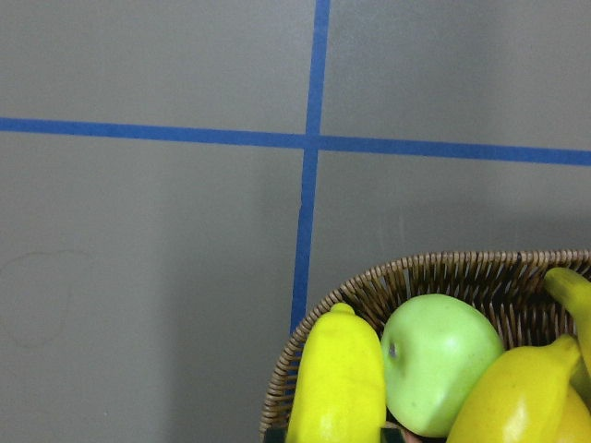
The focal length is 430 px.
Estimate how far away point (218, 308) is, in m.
0.322
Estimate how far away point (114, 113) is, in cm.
33.7
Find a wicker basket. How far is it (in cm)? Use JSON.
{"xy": [500, 283], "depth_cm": 24.3}
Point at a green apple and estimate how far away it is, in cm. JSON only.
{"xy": [440, 343], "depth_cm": 20.7}
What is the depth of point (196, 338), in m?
0.323
